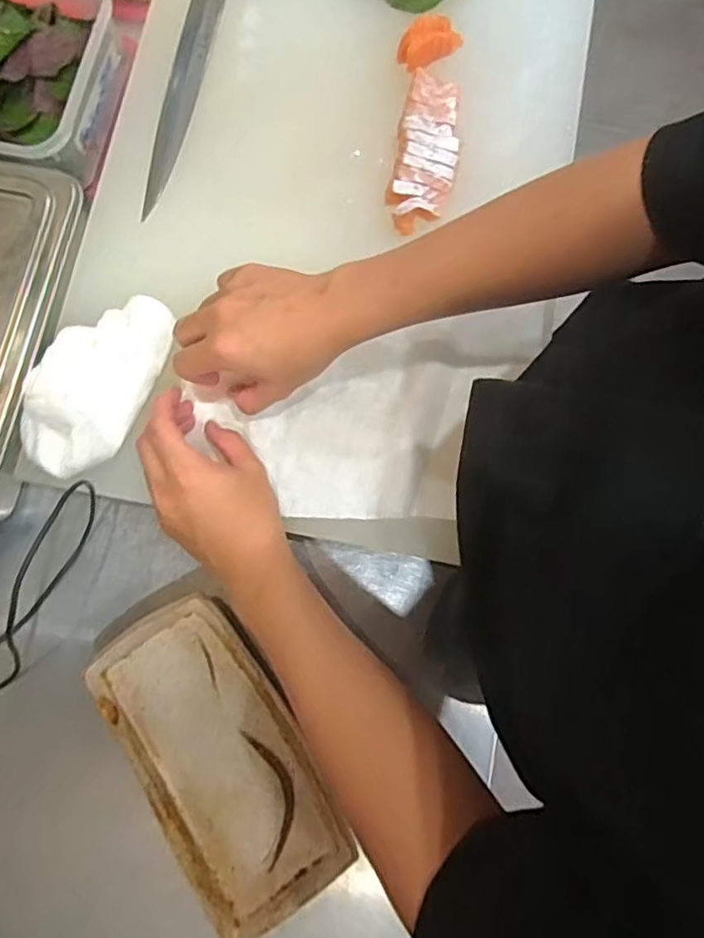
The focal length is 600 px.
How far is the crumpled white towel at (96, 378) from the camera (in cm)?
44.5
